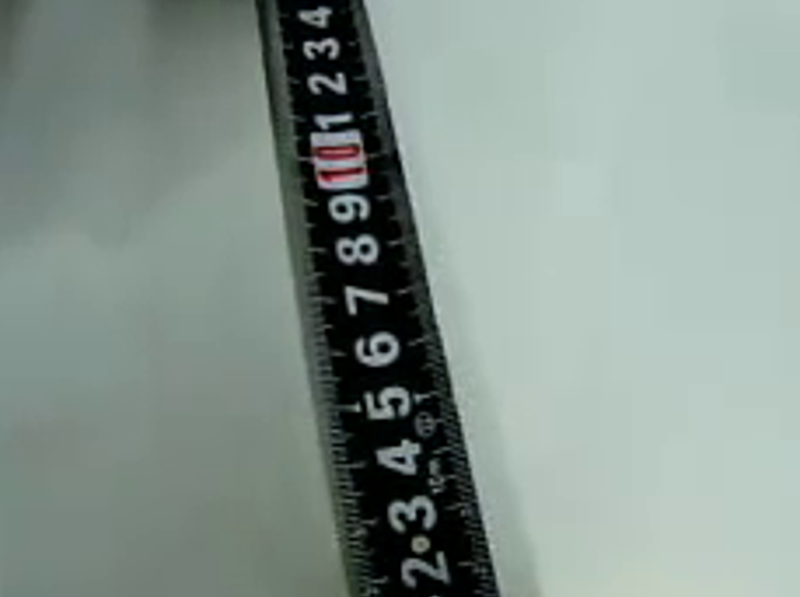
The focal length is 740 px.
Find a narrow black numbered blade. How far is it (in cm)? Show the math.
Pixel: (410, 514)
Endpoints: (309, 336), (432, 309)
Size in pixels = sqrt((432 - 309)^2 + (336 - 309)^2) = 126 px
Actual size ≈ 2.1 cm
Distance = focal length * actual size / size in pixels = 740 * 2.1 / 126 = 12.3 cm
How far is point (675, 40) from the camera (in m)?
0.165
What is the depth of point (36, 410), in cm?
14.8
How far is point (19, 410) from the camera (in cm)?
14.8
